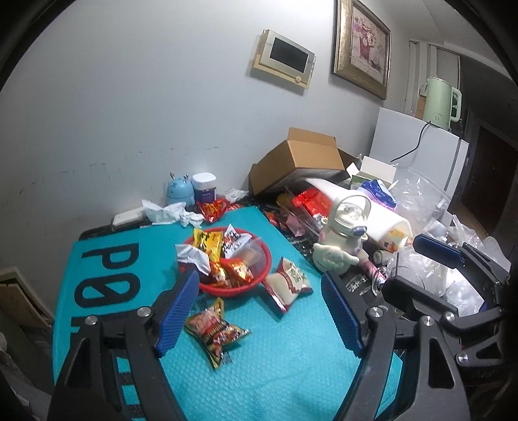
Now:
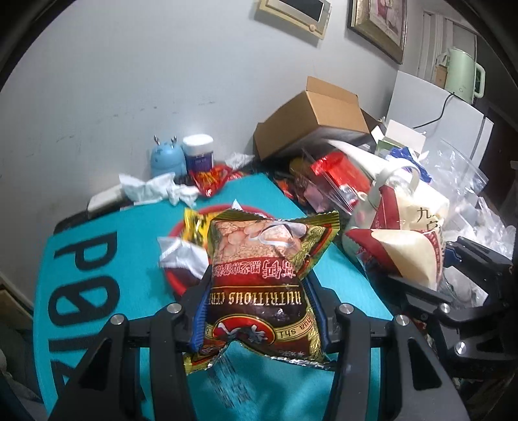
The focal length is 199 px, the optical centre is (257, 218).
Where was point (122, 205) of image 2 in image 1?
[142, 224]
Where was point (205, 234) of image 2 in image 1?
[208, 244]
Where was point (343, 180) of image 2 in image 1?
[316, 210]
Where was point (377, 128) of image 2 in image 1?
[352, 164]
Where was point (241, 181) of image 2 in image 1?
[237, 211]
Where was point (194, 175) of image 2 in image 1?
[200, 205]
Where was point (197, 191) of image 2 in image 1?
[202, 217]
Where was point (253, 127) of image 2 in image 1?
[248, 168]
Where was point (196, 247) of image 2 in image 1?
[201, 252]
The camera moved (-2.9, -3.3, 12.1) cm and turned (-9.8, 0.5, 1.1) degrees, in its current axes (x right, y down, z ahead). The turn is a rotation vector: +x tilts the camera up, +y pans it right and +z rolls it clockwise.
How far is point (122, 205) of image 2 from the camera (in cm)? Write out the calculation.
In image 1: (142, 224)
Lens distortion: too large to triangulate
Estimated depth ~ 37.5 cm
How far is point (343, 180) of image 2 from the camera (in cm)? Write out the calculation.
In image 1: (316, 210)
Lens distortion: too large to triangulate
Estimated depth ~ 39.9 cm
